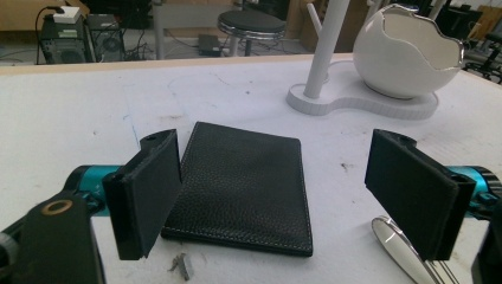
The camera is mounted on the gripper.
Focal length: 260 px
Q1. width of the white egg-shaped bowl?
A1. 12.6 centimetres.

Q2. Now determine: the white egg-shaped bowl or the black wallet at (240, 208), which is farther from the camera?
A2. The white egg-shaped bowl.

